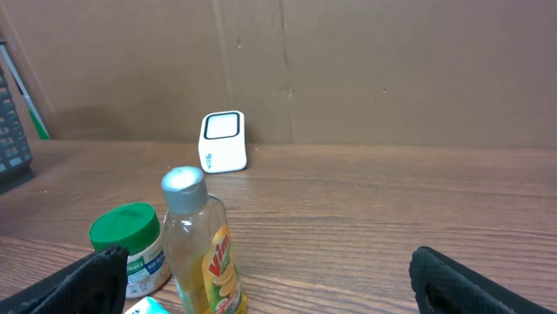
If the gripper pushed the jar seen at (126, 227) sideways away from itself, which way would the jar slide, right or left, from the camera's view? left
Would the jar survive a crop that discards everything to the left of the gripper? no
